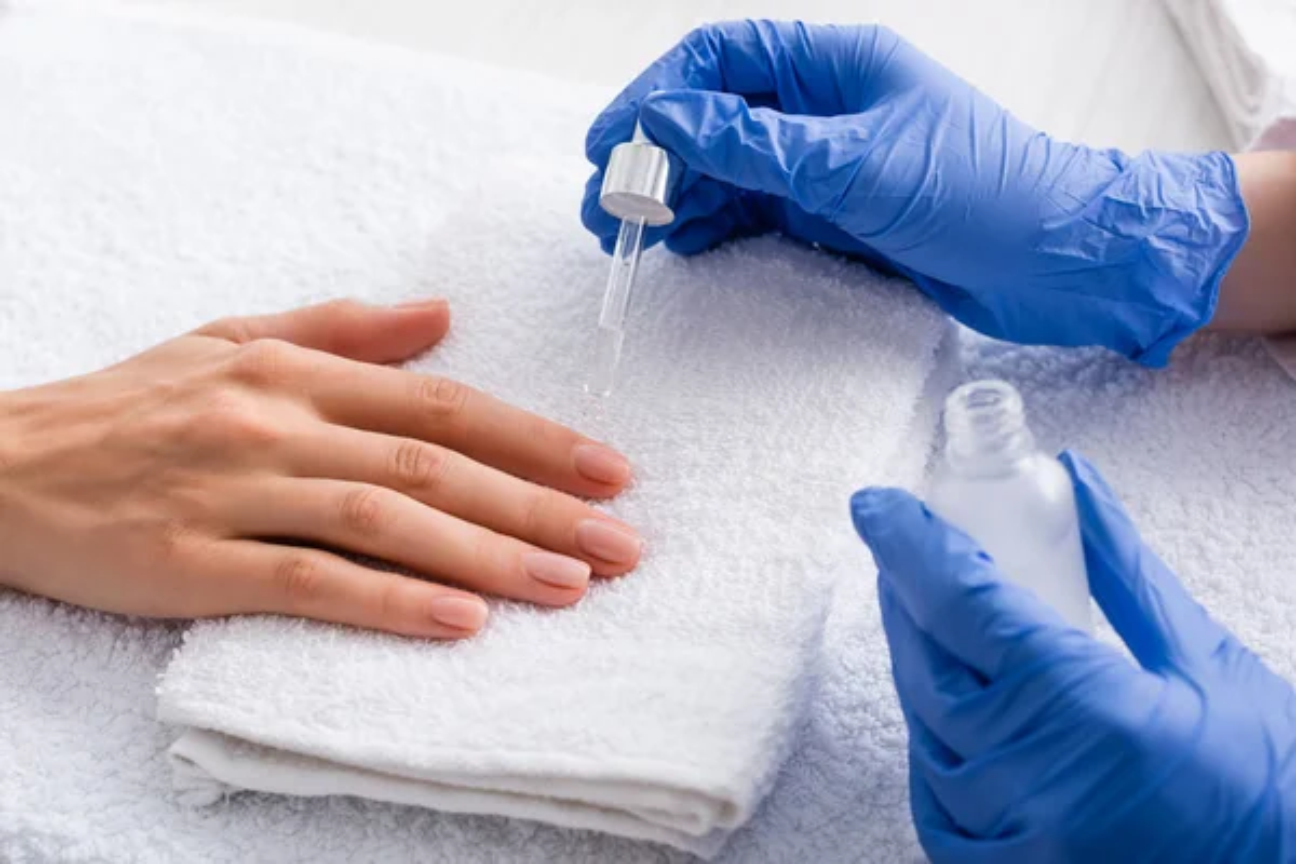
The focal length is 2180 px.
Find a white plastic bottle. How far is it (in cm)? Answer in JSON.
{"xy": [1011, 497], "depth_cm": 48.4}
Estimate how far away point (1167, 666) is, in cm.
48.5
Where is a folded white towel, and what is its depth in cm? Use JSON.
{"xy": [705, 504], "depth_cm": 54.2}
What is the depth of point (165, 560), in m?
0.54
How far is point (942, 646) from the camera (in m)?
0.49
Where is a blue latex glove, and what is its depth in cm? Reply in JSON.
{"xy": [927, 184], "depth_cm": 57.2}
